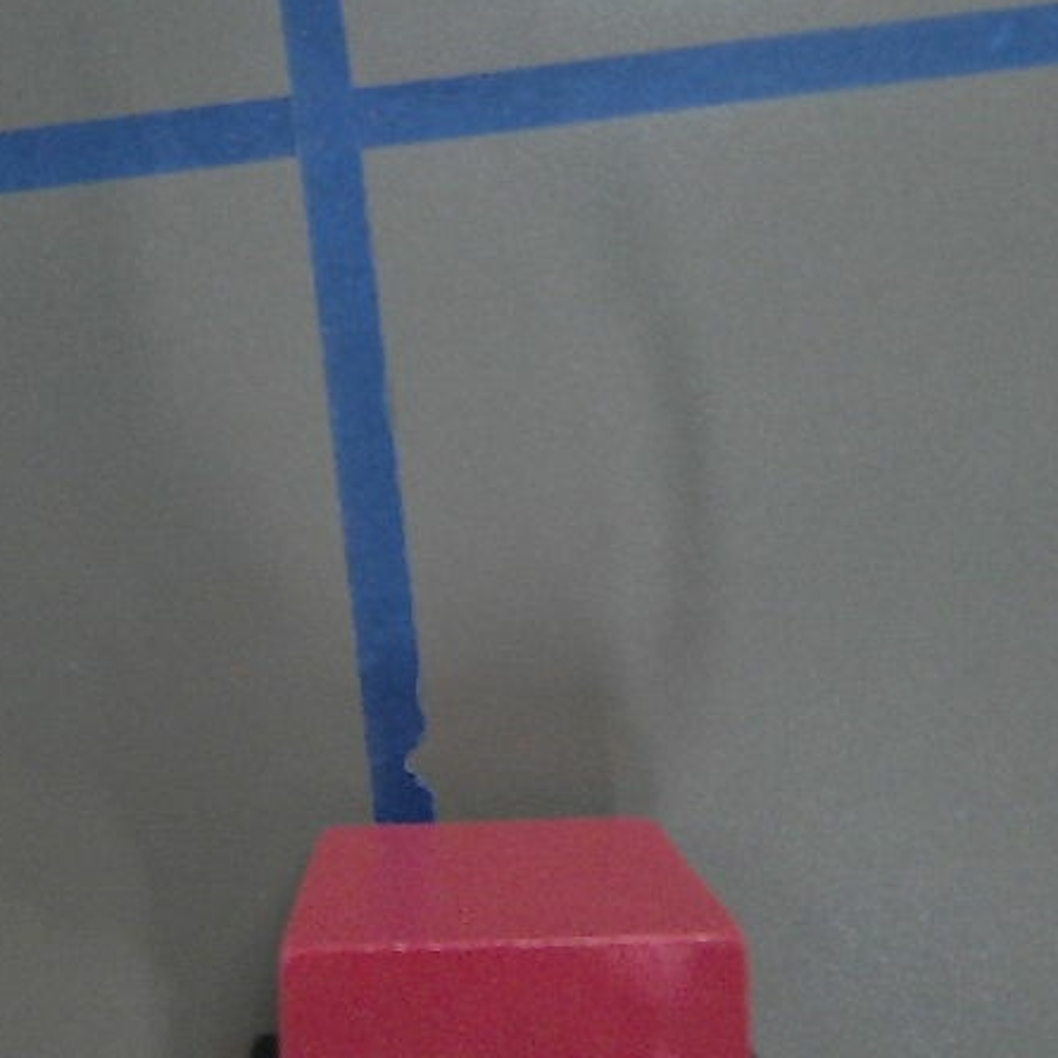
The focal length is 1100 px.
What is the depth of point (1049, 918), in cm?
17.6
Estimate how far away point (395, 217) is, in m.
0.178
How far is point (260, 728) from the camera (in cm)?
17.8
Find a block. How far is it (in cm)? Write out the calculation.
Location: (502, 937)
Edges: (286, 937), (740, 937)
Size in pixels = 740 − 286 = 454 px
Actual size ≈ 5.0 cm
Distance from the camera = focal length × actual size ÷ size in pixels = 1100 × 5.0 ÷ 454 = 12.1 cm
